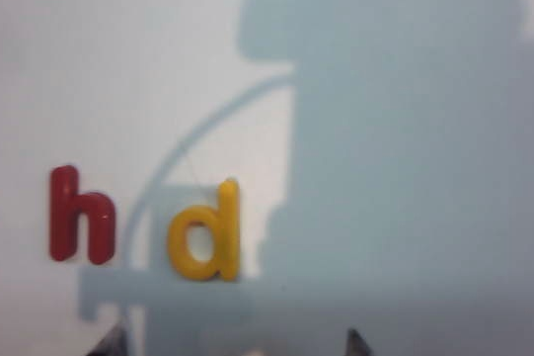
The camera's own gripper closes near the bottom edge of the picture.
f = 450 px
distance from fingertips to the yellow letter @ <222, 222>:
5 cm
